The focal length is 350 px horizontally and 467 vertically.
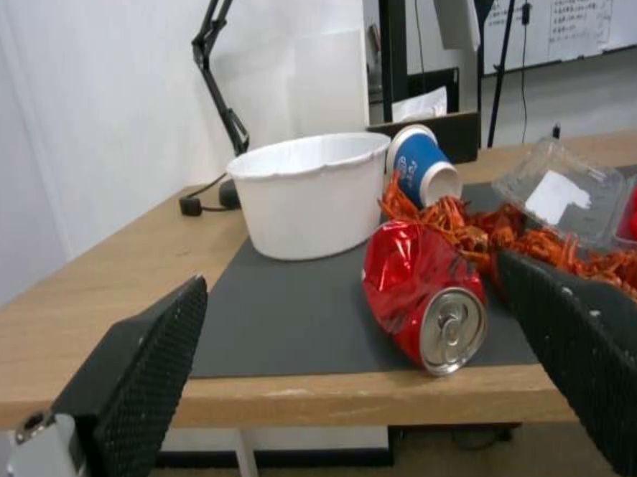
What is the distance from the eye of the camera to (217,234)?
58.5cm

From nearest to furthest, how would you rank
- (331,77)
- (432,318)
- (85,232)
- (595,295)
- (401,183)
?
1. (595,295)
2. (432,318)
3. (401,183)
4. (331,77)
5. (85,232)

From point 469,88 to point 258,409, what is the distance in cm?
274.4

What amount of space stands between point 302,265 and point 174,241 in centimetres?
27.0

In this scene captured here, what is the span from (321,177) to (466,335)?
207mm

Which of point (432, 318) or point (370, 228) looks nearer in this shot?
point (432, 318)

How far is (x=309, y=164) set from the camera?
59.1cm

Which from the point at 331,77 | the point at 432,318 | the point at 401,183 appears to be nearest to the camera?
the point at 432,318

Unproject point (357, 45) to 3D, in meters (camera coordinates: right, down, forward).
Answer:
(0.084, -0.308, 0.744)

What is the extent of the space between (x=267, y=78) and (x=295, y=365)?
0.668 metres

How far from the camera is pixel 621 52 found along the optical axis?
7.649 feet

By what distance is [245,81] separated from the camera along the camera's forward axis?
0.842m

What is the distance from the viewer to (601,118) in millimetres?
2461

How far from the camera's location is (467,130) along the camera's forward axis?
710 mm

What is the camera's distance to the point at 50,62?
88.9cm

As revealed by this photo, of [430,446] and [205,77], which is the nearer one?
[205,77]

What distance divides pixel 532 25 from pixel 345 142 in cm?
235.5

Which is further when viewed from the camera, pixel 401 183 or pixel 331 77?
pixel 331 77

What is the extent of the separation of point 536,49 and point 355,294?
257.2cm

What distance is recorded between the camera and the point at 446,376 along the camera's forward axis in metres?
0.247

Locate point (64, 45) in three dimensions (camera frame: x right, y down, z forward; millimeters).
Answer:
(-635, -363, 874)

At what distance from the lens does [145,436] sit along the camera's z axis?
81 mm

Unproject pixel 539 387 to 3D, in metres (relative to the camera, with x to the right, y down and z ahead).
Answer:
(0.144, 0.073, 0.225)
